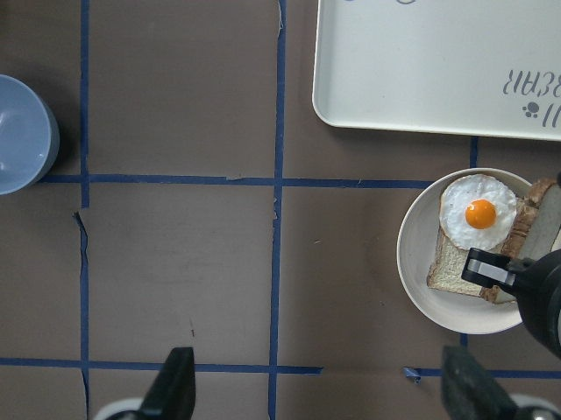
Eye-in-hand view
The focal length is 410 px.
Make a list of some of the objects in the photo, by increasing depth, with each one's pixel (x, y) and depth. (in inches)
1. fried egg: [479, 211], 18.4 in
2. white tray: [483, 67], 19.5 in
3. light blue bowl: [29, 131], 19.8 in
4. white plate: [416, 241], 19.8 in

